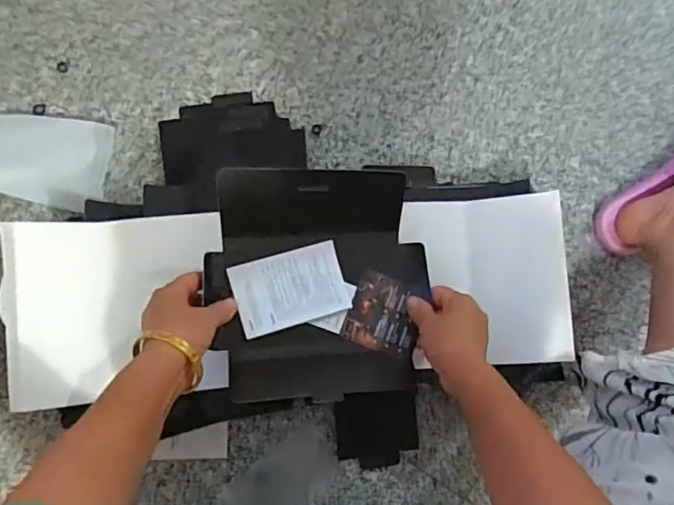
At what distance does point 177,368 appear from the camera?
0.406 metres

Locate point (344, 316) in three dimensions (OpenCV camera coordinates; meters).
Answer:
(0.008, 0.064, 0.526)

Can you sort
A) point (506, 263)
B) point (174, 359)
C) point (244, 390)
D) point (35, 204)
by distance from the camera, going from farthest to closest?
point (35, 204) → point (506, 263) → point (244, 390) → point (174, 359)

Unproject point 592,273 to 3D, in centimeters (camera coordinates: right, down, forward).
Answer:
(32.1, 2.7, 65.7)

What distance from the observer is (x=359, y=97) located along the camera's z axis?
2.206 ft

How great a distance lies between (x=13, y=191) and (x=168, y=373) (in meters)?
0.361

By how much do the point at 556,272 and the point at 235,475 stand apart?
0.423m

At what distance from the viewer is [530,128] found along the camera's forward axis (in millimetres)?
682

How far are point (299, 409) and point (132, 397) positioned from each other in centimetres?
28.9

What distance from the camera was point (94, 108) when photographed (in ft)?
2.120

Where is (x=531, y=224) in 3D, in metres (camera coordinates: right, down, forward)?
(0.207, -0.029, 0.560)

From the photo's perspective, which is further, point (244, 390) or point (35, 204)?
point (35, 204)

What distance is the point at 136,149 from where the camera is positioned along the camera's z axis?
646 mm

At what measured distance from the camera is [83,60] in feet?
2.147

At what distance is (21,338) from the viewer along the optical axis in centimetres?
51.7

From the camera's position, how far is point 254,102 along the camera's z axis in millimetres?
660

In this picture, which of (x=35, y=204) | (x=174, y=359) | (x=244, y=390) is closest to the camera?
(x=174, y=359)

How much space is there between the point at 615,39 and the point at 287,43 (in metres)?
0.425

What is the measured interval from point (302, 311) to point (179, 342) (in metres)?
0.136

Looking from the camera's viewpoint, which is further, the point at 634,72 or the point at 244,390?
the point at 634,72

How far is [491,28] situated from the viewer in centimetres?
69.5

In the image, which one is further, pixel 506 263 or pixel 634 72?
pixel 634 72

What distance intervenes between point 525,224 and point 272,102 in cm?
32.9
